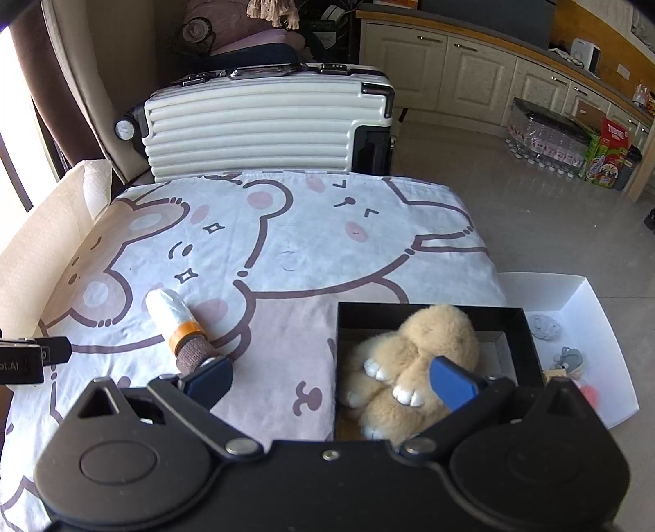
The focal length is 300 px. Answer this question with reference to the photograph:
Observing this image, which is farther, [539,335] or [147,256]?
[539,335]

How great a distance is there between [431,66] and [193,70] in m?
0.98

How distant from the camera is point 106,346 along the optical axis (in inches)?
12.12

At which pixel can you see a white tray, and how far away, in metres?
[590,327], 0.459 metres

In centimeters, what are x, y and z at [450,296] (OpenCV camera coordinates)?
(15.0, 1.7, 37.5)

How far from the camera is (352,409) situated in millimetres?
236

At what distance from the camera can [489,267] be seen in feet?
1.37

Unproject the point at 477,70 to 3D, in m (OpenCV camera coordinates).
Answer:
(0.642, -0.952, 0.999)

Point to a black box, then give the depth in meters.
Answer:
[523,327], 0.272 meters

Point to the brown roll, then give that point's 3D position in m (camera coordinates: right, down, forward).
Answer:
(193,355), at (-0.137, 0.070, 0.268)

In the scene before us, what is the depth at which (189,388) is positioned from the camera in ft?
0.29

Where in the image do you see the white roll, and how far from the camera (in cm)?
[174,312], 30.2 cm

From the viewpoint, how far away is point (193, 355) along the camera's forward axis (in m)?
0.27

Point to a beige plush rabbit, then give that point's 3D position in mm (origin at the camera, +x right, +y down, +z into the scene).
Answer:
[413,355], at (67, 61, 246)

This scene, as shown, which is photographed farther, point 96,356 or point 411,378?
point 96,356

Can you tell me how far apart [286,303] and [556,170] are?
1423 mm

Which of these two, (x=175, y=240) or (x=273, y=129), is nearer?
(x=175, y=240)

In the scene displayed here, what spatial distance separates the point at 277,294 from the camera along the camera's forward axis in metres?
0.37

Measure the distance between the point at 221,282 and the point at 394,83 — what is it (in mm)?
1208

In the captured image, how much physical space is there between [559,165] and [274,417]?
1.51 meters

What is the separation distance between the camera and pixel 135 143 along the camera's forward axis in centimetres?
49.2

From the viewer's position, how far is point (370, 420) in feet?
0.73
